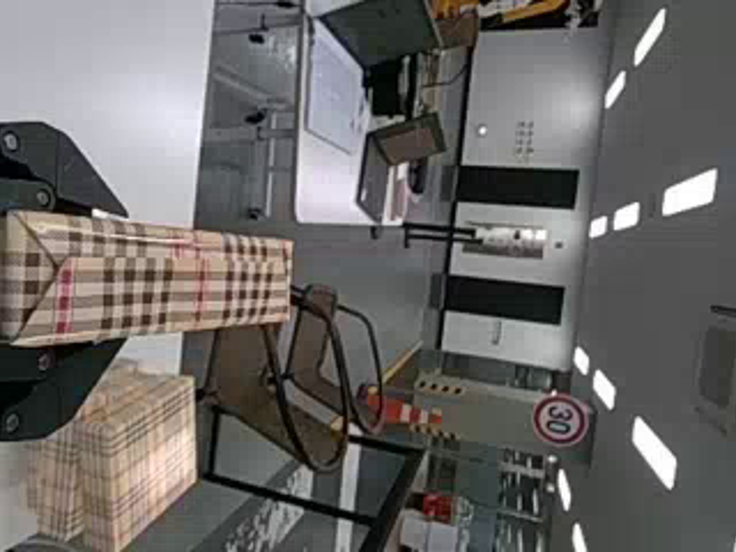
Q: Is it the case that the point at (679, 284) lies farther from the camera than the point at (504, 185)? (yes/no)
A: no
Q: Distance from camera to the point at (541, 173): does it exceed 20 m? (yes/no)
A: no
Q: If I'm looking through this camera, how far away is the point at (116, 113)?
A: 0.43 m
